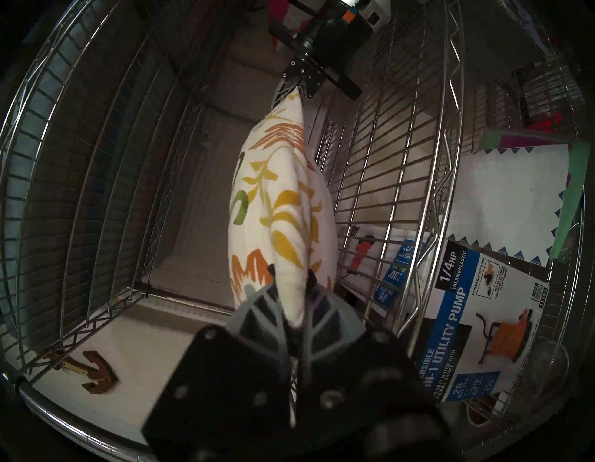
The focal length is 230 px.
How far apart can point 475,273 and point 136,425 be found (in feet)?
3.187

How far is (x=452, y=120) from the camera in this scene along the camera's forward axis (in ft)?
0.597

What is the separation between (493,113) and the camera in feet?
1.703

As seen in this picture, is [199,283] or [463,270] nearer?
[463,270]

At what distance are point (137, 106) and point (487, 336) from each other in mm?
612

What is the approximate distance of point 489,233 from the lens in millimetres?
415

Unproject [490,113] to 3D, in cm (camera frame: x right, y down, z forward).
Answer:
(54.3, -32.4, 52.4)

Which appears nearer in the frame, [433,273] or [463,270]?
[433,273]

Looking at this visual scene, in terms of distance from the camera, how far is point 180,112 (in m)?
0.486

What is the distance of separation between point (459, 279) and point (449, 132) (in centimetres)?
15.9

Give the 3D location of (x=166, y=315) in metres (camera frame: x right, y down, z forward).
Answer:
(-0.363, 0.240, 0.593)

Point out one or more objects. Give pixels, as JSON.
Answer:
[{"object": "cushion", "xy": [283, 206]}]

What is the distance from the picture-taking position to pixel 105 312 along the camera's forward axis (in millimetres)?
373

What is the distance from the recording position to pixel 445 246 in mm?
228

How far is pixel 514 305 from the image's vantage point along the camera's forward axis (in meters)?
0.263

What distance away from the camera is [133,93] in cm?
29.4

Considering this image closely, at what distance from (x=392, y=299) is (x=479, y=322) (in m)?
0.140

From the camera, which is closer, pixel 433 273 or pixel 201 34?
pixel 433 273
